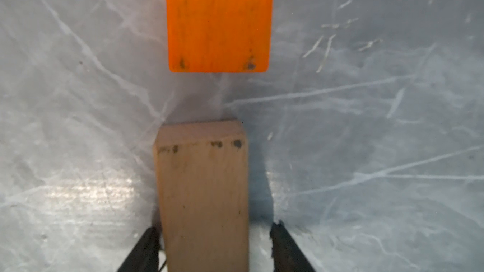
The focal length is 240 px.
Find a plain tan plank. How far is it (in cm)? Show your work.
Position in the image: (201, 152)
Edges: (161, 222), (248, 221)
Size in the image = √((248 − 161)² + (222 − 221)²) = 87 px
Real size ≈ 2.8 cm
Depth = focal length × real size / size in the image = 240 × 2.8 / 87 = 7.7 cm
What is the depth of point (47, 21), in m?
0.076
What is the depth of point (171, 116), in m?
0.086
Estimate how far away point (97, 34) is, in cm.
7.8
